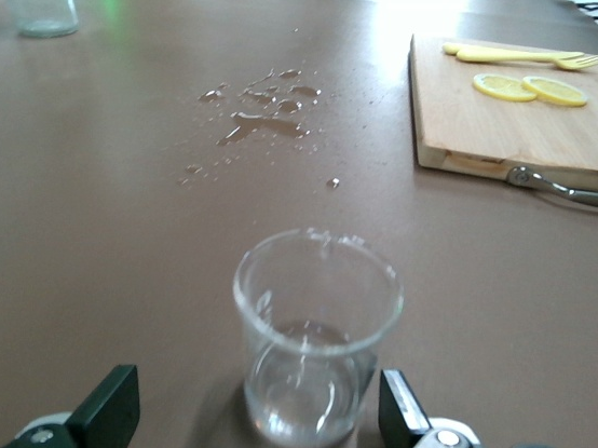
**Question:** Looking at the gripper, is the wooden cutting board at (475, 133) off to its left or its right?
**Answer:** Right.

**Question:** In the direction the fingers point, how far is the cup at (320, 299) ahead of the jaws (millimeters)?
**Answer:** 33 millimeters.

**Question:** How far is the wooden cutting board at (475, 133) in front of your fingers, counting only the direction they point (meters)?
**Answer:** 0.153 meters.

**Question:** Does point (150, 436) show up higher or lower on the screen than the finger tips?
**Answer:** Lower.

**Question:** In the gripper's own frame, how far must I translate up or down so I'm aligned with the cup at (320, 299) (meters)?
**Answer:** 0.022 meters up.

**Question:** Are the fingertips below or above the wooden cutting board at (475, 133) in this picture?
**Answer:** Below.

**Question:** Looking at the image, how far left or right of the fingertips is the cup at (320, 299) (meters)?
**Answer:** 0.025 meters to the right.

